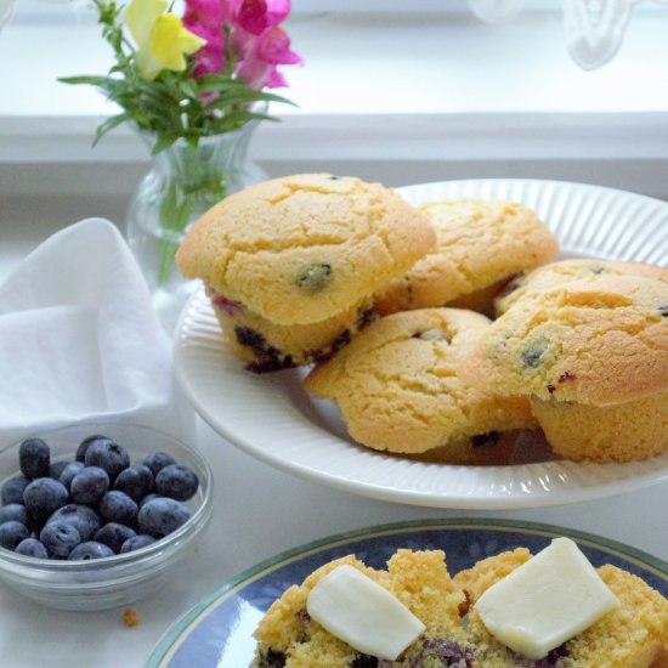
### Taking depth into account, what's the distance between the pink flower at (x=267, y=60) and the muffin at (x=300, y=261)?
A: 0.06m
B: 0.11m
B

### What's the camera depth reading for the blueberry at (x=78, y=519)?
A: 0.28m
B: 0.55m
B

### I'm checking: the pat of butter at (x=545, y=600) further than 0.3m from the camera?
A: No
B: Yes
B

